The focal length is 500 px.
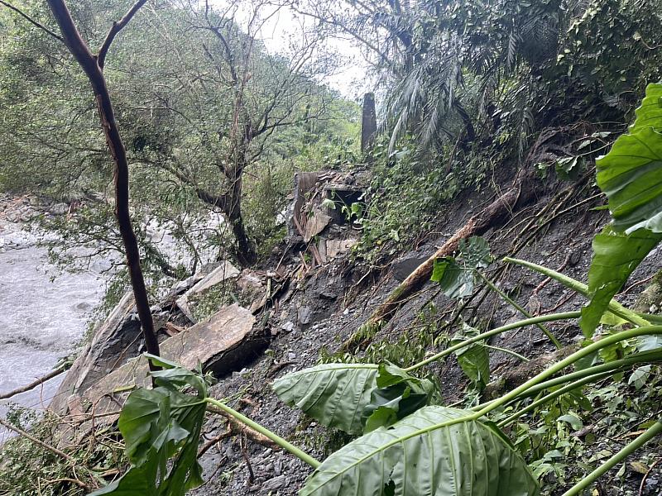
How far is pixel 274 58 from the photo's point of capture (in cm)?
688

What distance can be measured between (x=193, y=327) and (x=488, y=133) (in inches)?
125

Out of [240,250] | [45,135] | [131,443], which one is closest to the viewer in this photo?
[131,443]

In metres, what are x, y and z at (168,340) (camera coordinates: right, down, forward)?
(-1.59, 0.90, 4.89)

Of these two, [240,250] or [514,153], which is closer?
[514,153]

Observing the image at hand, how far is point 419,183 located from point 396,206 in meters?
0.30

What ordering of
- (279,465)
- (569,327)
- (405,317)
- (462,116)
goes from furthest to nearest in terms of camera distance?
(462,116) → (405,317) → (279,465) → (569,327)

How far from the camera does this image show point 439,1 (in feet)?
12.4

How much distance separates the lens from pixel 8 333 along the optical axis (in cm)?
743

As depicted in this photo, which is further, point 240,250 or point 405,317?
point 240,250

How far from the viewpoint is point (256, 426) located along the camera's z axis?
1.27m

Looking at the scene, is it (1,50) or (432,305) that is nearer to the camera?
(432,305)

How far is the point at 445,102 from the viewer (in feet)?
12.3

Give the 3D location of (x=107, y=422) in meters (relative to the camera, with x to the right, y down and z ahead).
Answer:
(-1.80, 1.41, 4.04)

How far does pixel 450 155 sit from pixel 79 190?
14.4 feet

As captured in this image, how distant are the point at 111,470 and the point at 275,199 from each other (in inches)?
167

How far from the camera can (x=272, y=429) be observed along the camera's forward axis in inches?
125

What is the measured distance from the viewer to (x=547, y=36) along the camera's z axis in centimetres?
320

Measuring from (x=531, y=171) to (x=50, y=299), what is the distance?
24.5 feet

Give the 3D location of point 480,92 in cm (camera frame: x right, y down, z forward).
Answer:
(114, -119, 381)

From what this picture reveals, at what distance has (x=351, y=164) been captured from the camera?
643cm

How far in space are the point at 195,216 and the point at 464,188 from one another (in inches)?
140

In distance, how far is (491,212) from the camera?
11.2 ft
